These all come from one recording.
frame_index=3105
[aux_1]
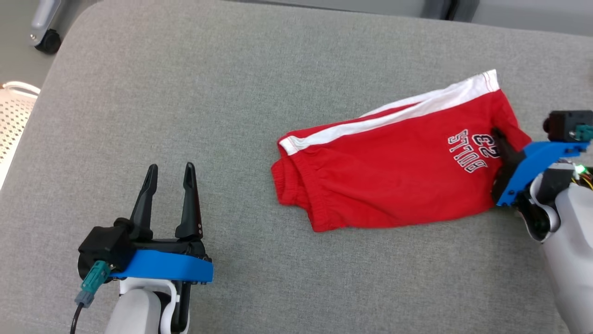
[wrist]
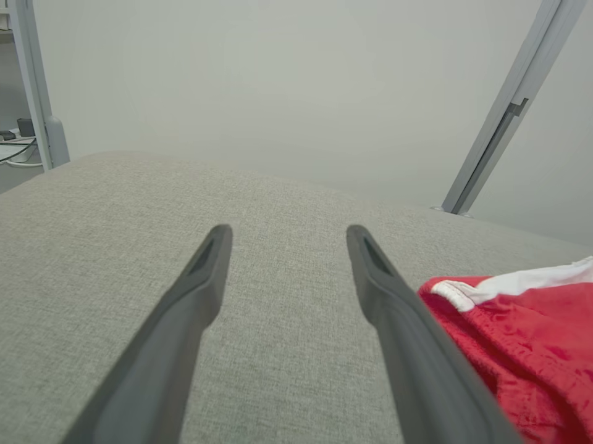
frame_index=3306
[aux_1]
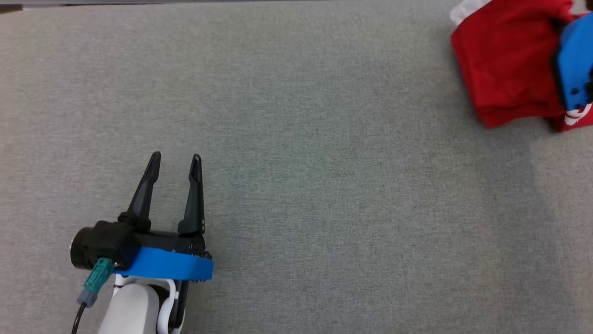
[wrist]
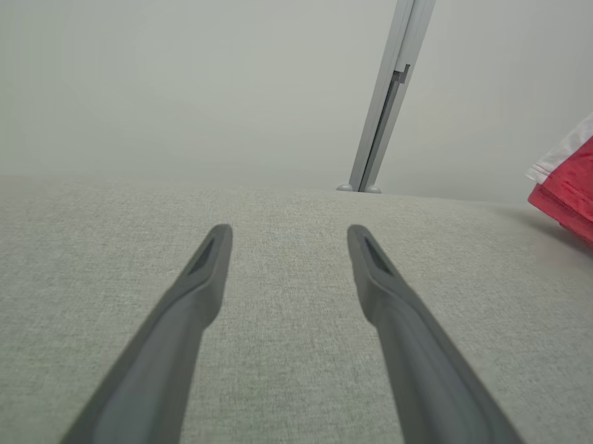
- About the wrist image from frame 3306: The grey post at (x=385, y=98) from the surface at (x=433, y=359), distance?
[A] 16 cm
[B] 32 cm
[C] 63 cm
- [C]
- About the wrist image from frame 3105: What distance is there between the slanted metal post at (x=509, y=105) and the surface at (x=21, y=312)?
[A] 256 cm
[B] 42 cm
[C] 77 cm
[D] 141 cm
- [C]
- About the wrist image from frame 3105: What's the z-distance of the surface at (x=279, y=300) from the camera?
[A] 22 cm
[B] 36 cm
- [A]
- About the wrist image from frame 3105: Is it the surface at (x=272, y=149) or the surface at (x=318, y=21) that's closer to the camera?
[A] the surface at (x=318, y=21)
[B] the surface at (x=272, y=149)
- [A]
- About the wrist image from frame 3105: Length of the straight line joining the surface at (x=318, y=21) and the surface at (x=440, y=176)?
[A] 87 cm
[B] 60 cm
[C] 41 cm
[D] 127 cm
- [C]
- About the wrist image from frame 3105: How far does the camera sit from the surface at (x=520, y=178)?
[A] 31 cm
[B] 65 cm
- [B]
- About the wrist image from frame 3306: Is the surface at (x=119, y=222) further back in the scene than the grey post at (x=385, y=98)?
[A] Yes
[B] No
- [B]
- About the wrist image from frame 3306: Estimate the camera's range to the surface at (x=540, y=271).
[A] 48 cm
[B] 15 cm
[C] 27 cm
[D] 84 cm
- [C]
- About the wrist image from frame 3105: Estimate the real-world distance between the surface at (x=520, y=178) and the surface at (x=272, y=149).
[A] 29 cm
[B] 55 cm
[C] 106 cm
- [B]
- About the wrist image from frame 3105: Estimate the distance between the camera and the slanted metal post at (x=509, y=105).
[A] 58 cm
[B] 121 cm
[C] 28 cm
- [A]
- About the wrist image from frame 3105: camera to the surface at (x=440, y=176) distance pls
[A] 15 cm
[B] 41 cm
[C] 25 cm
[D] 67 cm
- [D]
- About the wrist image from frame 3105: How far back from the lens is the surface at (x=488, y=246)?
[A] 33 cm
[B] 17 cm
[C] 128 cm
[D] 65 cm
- [A]
